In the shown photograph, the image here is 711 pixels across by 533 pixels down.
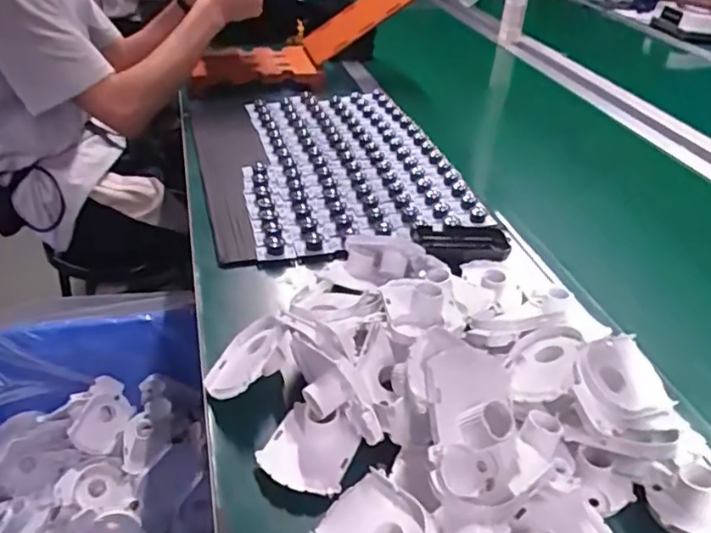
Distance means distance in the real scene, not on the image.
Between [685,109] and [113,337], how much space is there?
1.34 m

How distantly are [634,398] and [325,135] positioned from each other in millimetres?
591

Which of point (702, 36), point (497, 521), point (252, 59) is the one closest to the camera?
point (497, 521)

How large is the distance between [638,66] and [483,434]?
57.58 inches

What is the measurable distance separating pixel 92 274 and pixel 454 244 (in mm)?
707

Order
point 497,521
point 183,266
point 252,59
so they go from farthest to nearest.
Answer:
1. point 183,266
2. point 252,59
3. point 497,521

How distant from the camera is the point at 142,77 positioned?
0.86 metres

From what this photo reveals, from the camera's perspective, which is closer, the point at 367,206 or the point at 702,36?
the point at 367,206

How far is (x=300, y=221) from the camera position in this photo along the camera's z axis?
702mm

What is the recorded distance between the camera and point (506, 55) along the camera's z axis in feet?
4.50

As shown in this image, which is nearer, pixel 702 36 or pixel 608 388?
pixel 608 388

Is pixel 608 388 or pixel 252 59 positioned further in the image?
pixel 252 59

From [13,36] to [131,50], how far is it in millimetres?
407

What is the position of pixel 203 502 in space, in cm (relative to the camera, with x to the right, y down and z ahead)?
(-20.6, 32.0, 78.6)

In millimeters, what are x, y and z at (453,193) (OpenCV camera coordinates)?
(130, -97, 770)

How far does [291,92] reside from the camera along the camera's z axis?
3.383 ft

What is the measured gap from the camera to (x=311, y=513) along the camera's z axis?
42.5 centimetres

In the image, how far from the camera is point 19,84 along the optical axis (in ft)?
2.65

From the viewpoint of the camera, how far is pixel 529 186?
4.850 ft

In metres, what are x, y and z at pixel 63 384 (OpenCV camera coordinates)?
(-0.408, 0.165, 0.810)

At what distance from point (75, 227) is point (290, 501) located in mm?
855

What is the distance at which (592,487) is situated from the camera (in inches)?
17.06

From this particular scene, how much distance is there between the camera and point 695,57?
1393mm
